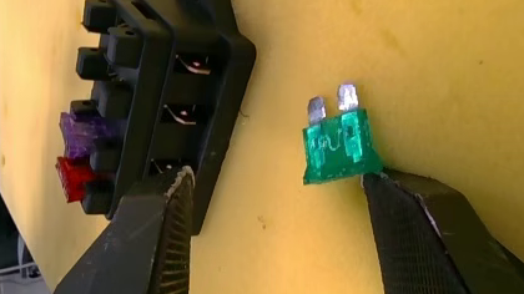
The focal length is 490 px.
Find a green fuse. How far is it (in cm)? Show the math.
Pixel: (337, 152)
Edge pixels: (303, 138), (368, 127)
Size in pixels = sqrt((368 - 303)**2 + (138 - 127)**2) = 66 px
Actual size ~ 1.4 cm
Distance from the camera = focal length * actual size / size in pixels = 490 * 1.4 / 66 = 10.4 cm
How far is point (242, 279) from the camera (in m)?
0.133
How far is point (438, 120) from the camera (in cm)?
8.6
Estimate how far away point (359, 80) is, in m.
0.099
